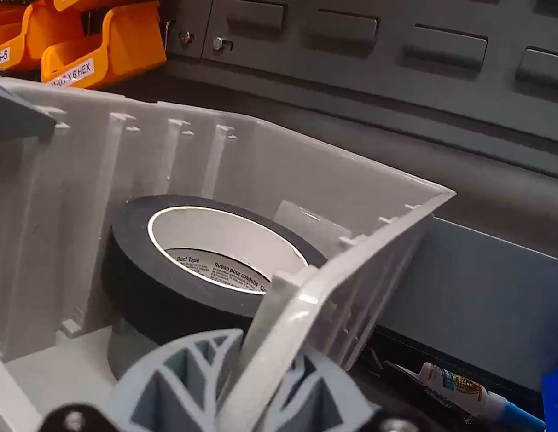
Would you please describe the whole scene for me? A light grey plastic bin holds a roll of dark tape, with the gripper's grey fingers at the bottom of the view. Orange storage bins with labels sit in the upper left, against a dark panel. A small white tube with a blue cap lies to the lower right, outside the bin.
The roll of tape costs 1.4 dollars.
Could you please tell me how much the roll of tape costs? 1.4 dollars
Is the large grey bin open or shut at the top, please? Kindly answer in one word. Open
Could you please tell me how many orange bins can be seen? Two orange bins
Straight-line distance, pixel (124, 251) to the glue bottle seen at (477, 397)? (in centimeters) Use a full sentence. The segment joining pixel (124, 251) and the glue bottle seen at (477, 397) has a length of 32.3 cm.
